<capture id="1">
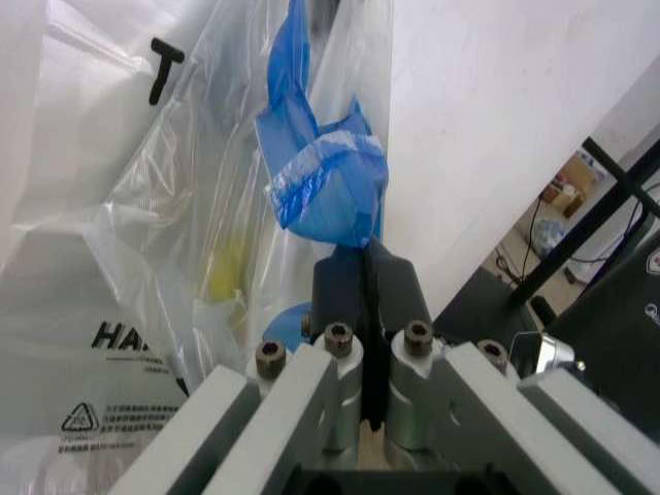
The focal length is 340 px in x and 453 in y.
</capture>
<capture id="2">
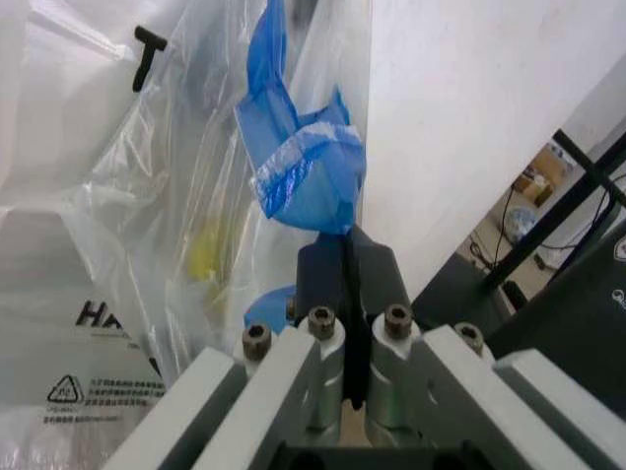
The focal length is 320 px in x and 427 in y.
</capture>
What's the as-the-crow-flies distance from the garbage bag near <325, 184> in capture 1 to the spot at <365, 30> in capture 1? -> 182 mm
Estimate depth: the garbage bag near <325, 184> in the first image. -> 122 mm
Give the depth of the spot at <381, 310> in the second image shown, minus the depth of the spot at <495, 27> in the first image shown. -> -257 mm
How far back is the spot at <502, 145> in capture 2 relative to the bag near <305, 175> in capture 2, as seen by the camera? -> 381 mm
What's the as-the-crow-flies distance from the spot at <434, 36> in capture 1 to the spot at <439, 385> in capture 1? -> 322 mm
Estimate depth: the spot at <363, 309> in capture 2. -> 95 mm
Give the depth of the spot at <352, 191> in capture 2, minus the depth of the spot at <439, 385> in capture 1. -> 49 mm
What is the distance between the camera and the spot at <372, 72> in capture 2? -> 342 mm
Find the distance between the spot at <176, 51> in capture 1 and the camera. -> 198 mm
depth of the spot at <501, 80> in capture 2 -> 421 mm
